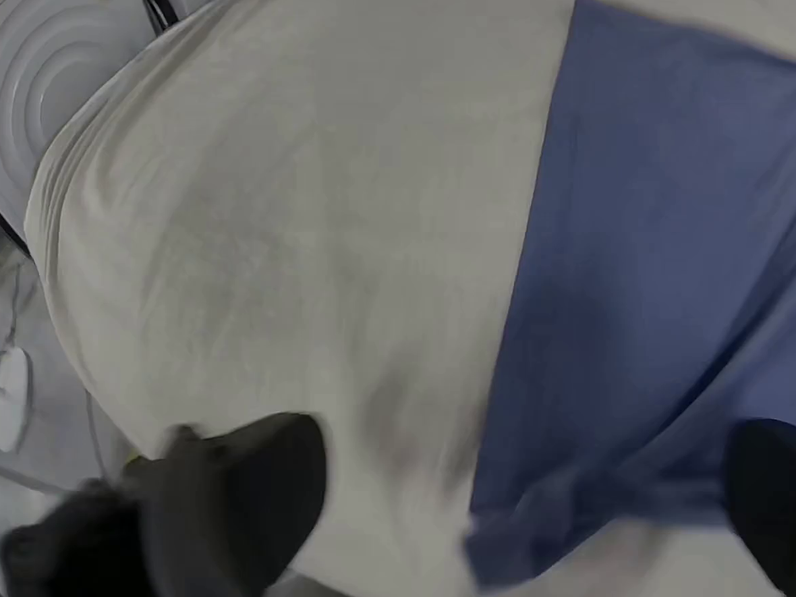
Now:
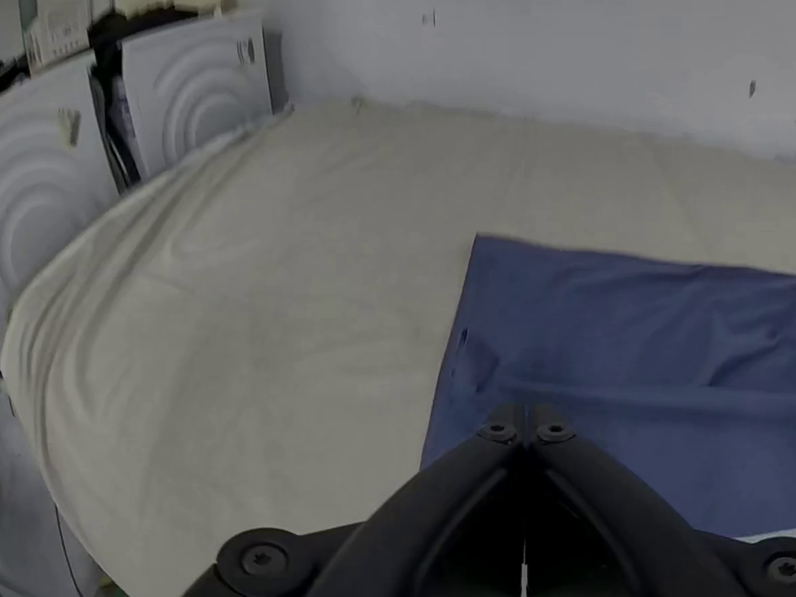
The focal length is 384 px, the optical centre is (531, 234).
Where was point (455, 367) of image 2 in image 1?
[571, 90]
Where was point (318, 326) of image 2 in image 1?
[397, 62]
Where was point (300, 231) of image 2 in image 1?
[370, 3]
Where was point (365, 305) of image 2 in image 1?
[454, 44]
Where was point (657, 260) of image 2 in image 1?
[766, 48]
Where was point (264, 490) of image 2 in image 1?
[314, 223]
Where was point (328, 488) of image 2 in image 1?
[408, 209]
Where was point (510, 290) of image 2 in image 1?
[621, 39]
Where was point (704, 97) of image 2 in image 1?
out of view
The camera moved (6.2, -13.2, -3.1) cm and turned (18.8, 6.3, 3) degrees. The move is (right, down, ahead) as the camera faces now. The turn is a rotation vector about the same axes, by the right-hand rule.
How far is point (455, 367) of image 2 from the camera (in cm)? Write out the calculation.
In image 1: (571, 90)
Lens distortion: too large to triangulate
Depth by eye ≈ 32.3 cm
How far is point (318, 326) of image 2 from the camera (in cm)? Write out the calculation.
In image 1: (397, 62)
Lens distortion: too large to triangulate
Depth by eye ≈ 34.2 cm
